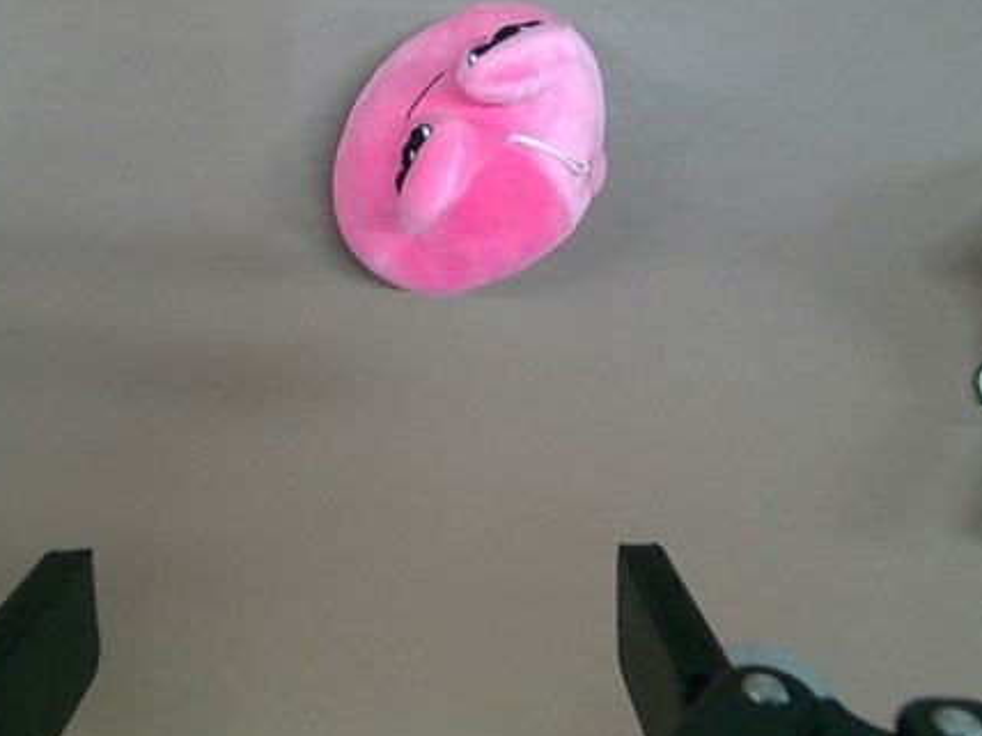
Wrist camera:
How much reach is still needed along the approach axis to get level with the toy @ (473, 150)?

30.4 cm

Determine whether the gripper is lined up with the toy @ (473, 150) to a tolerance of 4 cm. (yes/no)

No

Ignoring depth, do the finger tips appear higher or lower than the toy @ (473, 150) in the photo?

Lower

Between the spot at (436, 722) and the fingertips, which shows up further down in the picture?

The spot at (436, 722)

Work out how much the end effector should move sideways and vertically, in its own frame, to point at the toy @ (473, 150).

Right 4.3 cm; up 7.0 cm

